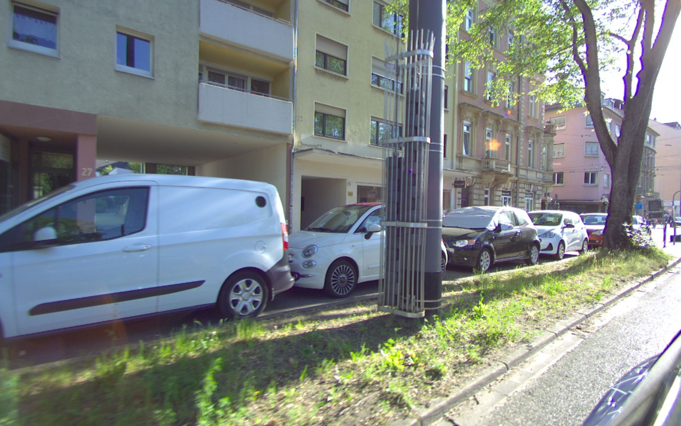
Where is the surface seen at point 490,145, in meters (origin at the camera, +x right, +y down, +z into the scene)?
(10.35, -4.47, 24.84)

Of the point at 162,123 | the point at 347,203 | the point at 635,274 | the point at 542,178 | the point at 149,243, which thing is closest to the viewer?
the point at 149,243

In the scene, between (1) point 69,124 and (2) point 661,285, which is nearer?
(2) point 661,285

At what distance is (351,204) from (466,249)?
2958mm

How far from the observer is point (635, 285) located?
7.04m

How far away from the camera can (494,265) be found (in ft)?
29.4

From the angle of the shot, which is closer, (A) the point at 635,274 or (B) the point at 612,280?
(B) the point at 612,280

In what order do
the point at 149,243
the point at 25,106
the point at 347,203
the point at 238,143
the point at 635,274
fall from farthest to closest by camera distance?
the point at 238,143 > the point at 25,106 > the point at 635,274 > the point at 347,203 > the point at 149,243

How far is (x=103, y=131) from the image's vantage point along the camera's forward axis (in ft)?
42.6

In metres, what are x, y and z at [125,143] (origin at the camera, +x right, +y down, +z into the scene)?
(-9.40, -2.93, 15.51)

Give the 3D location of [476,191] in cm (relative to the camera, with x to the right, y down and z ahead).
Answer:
(866, -131, 2303)

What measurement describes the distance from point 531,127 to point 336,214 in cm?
2624

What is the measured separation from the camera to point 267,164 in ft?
50.6

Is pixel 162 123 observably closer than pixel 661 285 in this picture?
No

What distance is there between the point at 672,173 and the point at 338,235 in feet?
329

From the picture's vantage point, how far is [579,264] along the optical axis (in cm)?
918

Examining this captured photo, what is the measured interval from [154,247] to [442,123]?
3554 millimetres

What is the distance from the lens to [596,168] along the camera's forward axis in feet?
130

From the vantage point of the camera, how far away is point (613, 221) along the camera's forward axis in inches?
421

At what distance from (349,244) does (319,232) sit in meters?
0.52

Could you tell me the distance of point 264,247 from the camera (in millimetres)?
4446

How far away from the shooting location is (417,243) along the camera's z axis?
14.1ft

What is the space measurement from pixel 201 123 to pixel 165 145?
5262 millimetres
